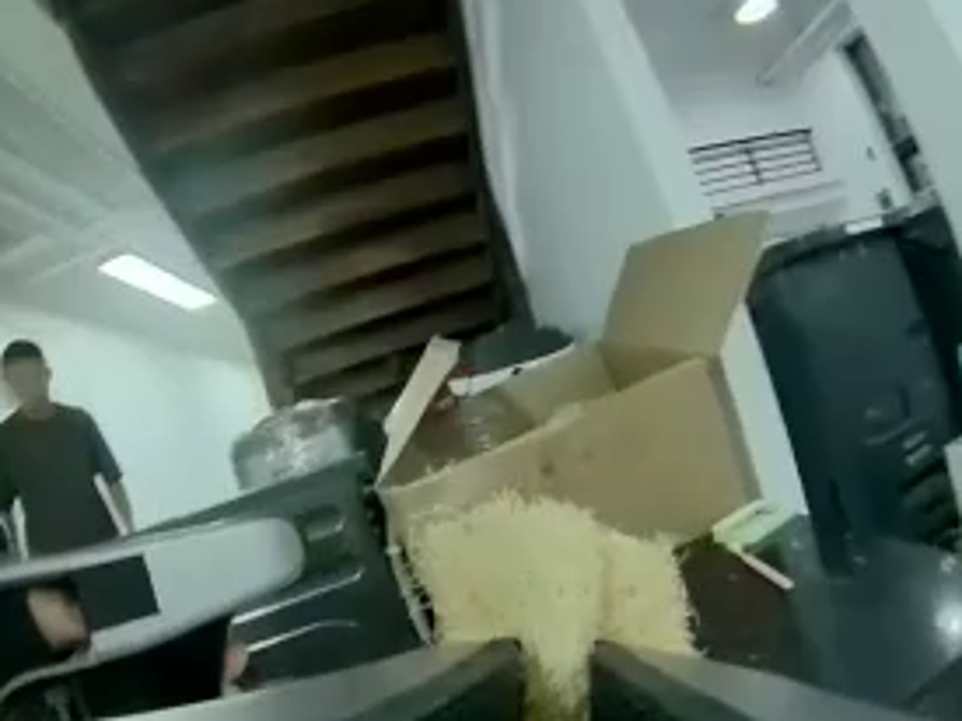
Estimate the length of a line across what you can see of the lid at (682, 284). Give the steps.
True size ≈ 24.9 cm
Edge pixels: (661, 350), (703, 224)
Size in pixels = √((703 - 661)² + (350 - 224)²) = 133 px
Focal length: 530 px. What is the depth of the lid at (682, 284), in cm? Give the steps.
Depth = focal length · true size / size in pixels = 530 · 24.9 / 133 = 99.2 cm
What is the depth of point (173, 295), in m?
3.07
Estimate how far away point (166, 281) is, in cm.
286.2
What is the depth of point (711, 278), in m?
0.85
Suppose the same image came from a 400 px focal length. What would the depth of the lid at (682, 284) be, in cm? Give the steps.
Depth = focal length · true size / size in pixels = 400 · 24.9 / 133 = 74.9 cm
